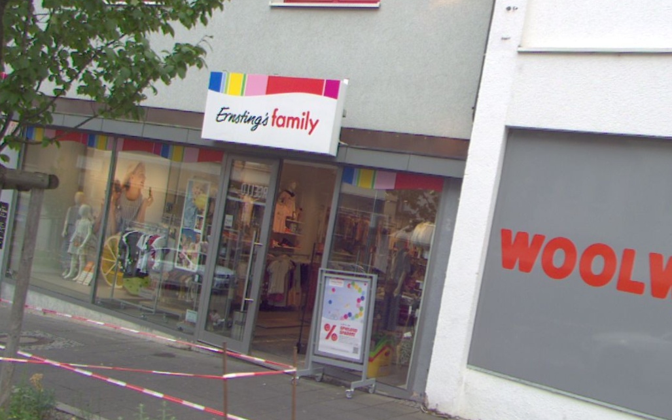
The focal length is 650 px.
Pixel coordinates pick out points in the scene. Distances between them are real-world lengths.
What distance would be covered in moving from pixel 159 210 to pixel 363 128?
15.6ft

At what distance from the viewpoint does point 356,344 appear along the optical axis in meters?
7.16

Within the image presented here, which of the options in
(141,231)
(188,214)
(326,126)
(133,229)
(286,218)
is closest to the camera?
(326,126)

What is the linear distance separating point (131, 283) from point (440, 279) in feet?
19.8

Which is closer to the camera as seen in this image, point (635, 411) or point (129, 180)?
point (635, 411)

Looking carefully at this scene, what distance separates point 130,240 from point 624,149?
7090 millimetres

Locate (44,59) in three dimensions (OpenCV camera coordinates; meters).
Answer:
(-2.06, -1.02, 5.08)

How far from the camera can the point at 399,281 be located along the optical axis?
406 inches

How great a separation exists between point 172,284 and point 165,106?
266 cm

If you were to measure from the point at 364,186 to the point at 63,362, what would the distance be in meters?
3.88

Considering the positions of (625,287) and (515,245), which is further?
(515,245)

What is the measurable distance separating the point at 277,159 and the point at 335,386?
284 centimetres

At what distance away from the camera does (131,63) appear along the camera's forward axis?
473 centimetres

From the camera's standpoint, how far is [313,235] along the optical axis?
1388 cm

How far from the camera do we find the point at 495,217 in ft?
21.6

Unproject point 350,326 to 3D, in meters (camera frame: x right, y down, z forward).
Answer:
(0.16, 1.27, 7.23)

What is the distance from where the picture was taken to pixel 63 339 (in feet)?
29.7

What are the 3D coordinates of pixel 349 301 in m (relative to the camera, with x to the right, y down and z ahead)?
(0.15, 1.00, 7.29)

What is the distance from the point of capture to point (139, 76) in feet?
15.3

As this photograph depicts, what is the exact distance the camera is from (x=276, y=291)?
1091cm

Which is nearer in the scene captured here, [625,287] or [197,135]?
[625,287]

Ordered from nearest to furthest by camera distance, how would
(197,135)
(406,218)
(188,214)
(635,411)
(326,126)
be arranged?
(635,411) → (326,126) → (197,135) → (188,214) → (406,218)

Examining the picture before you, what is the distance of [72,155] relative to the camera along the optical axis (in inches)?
484
